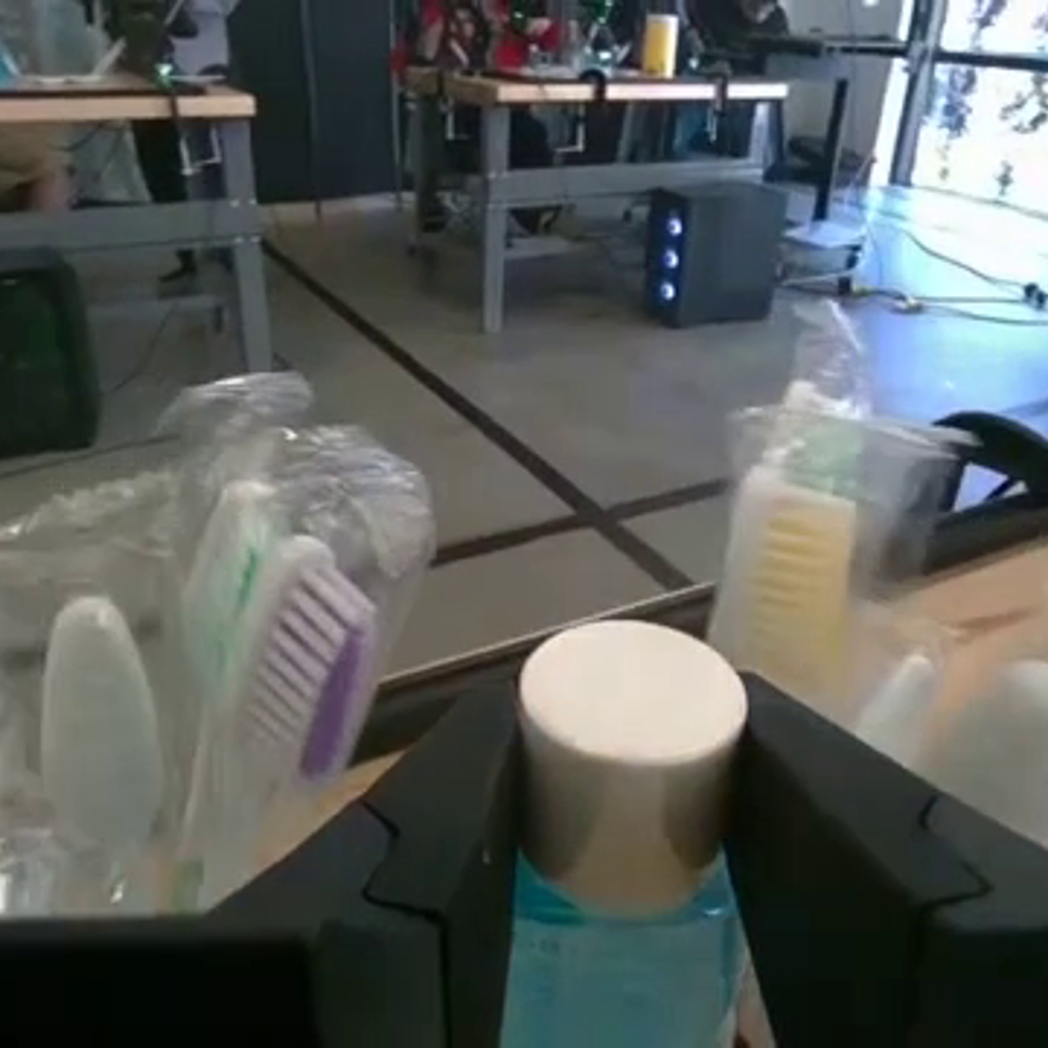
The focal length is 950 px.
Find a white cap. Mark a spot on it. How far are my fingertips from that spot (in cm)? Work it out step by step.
Where the fingertips would meet: at (623, 697), depth ≈ 11.0 cm
White cap: at (630, 694), depth ≈ 9.3 cm
Forward = object depth − fingertip depth = 9.3 − 11.0 = -1.7 cm
Right of the fingertips ≈ -0.1 cm
Down from the fingertips ≈ -0.3 cm
Distance = √(forward² + right² + down²) = √((-1.7)² + (-0.1)² + (-0.3)²) = 1.7 cm
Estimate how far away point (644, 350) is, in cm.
350.2
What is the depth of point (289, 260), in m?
4.489
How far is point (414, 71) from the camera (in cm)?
359.0
